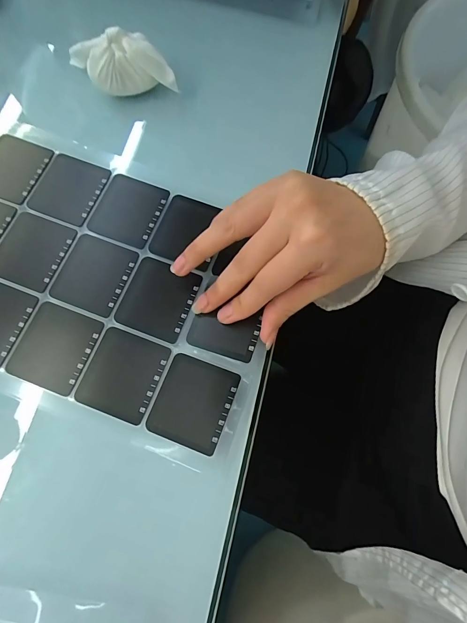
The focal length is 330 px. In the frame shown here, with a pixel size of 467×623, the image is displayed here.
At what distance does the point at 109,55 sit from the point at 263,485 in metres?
0.438

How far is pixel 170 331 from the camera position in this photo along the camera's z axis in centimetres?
23.6

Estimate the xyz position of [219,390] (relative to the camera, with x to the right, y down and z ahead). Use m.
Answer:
(-0.010, 0.054, 0.223)

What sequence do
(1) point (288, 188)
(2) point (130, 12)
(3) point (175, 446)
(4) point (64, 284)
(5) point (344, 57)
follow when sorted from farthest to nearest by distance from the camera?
(5) point (344, 57) → (2) point (130, 12) → (4) point (64, 284) → (3) point (175, 446) → (1) point (288, 188)

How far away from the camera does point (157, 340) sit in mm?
234

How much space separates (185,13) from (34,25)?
207 millimetres

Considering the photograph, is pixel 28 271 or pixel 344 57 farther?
pixel 344 57

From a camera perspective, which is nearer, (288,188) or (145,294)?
(288,188)

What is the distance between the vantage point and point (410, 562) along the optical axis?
0.261 m

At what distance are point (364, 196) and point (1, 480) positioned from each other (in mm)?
289

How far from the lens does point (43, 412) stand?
21.8 centimetres

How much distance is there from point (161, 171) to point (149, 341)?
0.500 m

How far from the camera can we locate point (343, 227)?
0.182 metres

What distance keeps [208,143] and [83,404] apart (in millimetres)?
505

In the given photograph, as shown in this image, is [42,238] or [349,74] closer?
[42,238]

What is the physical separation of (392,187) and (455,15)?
0.775 meters

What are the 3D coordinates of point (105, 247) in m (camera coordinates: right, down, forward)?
(-0.099, -0.049, 0.251)

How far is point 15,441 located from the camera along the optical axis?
214 mm

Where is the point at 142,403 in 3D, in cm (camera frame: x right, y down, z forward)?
(-6.2, 6.3, 22.2)

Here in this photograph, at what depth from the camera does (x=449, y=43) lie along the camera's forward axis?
70.0cm

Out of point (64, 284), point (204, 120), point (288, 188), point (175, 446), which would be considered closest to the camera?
point (288, 188)

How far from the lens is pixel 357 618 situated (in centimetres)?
37.6

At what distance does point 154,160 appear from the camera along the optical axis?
1.990 ft
